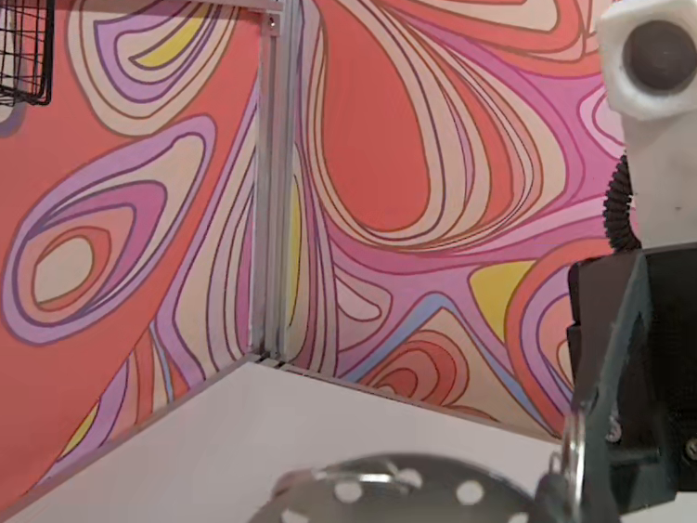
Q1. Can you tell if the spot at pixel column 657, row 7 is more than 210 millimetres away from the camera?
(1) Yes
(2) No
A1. 2

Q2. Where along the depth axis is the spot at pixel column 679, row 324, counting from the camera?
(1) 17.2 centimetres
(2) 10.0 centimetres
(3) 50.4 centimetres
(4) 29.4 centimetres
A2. 1

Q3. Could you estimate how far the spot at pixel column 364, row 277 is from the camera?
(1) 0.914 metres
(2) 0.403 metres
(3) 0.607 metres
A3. 1

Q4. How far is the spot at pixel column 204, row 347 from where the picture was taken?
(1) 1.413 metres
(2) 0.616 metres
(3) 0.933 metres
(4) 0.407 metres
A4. 3

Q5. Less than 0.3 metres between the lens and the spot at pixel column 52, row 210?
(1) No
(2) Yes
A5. 1

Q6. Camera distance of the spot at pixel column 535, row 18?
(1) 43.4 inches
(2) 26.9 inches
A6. 2

